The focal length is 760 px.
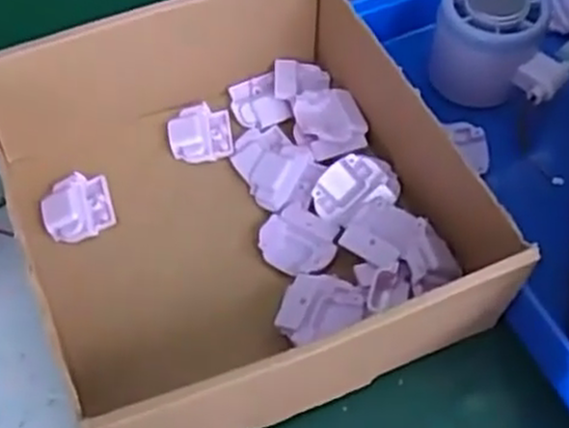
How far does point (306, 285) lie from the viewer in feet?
1.17

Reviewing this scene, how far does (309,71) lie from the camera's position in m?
0.45

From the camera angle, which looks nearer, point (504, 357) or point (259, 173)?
point (504, 357)

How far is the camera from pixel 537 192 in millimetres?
386

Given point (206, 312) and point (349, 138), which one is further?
point (349, 138)

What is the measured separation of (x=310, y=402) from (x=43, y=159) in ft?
0.60

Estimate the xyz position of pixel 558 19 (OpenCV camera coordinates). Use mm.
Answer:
(161, -114, 457)

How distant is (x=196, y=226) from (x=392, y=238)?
102 millimetres

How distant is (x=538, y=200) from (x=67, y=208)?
236 mm

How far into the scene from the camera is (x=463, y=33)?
1.318 ft

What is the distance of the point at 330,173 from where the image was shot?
1.292ft

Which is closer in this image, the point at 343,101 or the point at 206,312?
the point at 206,312

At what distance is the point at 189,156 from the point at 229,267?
71mm

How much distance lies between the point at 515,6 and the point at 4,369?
1.025 feet

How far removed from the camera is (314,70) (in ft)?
1.47

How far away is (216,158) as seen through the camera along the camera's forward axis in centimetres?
41.5

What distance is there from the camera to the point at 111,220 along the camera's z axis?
1.273 ft

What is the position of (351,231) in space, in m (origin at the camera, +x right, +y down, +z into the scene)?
(0.033, 0.009, 0.376)

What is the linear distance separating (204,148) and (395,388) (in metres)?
0.16

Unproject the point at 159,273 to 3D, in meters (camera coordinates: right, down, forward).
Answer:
(-0.063, 0.030, 0.377)

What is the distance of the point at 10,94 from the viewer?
0.37 meters
